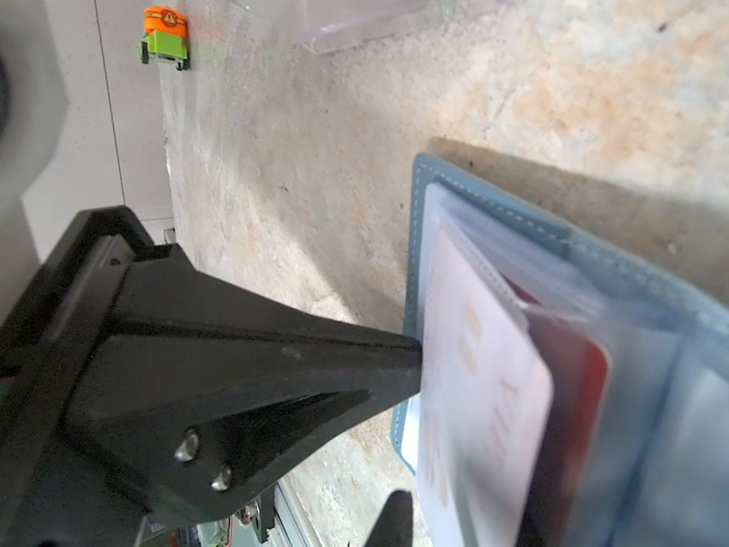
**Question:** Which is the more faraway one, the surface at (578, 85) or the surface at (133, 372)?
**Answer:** the surface at (133, 372)

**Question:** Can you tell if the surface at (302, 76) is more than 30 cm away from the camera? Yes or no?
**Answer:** no

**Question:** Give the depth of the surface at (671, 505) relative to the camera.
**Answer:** about 6.3 cm

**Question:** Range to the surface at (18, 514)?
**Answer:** about 9.1 cm

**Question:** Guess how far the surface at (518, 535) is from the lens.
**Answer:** about 7.2 cm

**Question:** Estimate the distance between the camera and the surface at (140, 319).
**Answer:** about 11.8 cm

